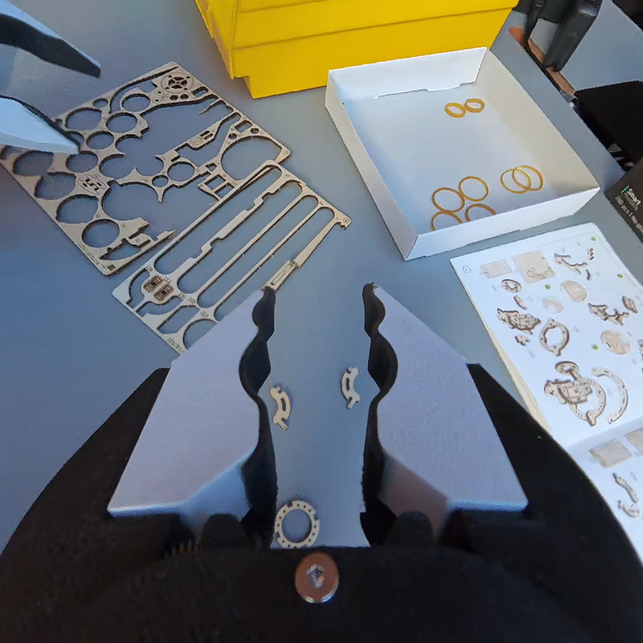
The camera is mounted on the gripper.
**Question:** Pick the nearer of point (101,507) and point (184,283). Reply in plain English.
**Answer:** Point (101,507), it seems.

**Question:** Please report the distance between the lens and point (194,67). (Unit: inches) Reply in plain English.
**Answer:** Maybe 14 in.

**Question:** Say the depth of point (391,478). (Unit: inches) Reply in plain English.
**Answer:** About 3 in from the camera.

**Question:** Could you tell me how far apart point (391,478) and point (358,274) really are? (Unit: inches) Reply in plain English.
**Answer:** The distance is about 9 in.

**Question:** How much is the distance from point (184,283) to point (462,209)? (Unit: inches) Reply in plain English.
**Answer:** They're about 9 in apart.

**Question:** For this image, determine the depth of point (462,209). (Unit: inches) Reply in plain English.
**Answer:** I'd estimate 13 in.

